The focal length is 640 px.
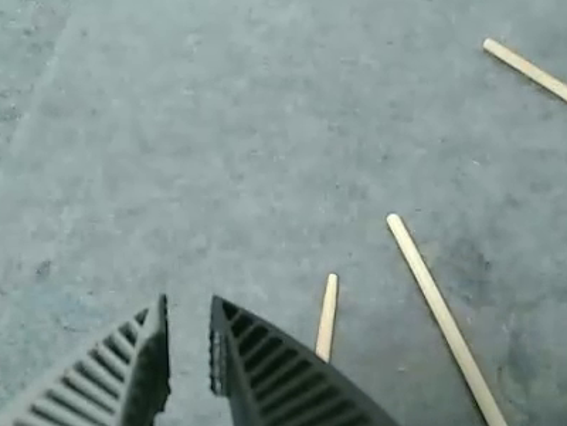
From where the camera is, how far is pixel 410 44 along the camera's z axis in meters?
0.352

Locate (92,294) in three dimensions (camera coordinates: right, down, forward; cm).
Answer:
(-8.3, 3.5, 27.2)

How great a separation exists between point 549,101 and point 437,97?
0.170 ft

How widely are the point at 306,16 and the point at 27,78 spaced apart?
163 millimetres

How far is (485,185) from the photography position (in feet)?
0.981

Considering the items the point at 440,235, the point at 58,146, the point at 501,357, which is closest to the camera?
the point at 501,357

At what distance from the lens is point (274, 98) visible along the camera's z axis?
334 millimetres

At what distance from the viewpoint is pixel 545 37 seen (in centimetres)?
35.1

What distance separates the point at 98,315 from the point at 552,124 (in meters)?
0.227

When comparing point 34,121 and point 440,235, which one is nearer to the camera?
point 440,235

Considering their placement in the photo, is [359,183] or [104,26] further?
[104,26]

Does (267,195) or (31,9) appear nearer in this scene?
(267,195)

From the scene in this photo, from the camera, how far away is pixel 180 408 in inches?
9.59

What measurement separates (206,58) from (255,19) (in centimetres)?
4.1

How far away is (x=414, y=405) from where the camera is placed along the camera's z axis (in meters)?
0.243

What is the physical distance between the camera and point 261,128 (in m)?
0.323

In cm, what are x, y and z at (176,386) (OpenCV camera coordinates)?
(-4.2, 6.8, 24.8)

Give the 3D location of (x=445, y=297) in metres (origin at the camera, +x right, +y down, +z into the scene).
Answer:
(0.065, 0.034, 0.268)

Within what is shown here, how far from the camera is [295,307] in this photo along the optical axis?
0.874 feet

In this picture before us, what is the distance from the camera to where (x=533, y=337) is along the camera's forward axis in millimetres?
257

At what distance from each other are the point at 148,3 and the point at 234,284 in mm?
202

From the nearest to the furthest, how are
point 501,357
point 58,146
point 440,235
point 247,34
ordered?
1. point 501,357
2. point 440,235
3. point 58,146
4. point 247,34

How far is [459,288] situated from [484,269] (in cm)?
1.4
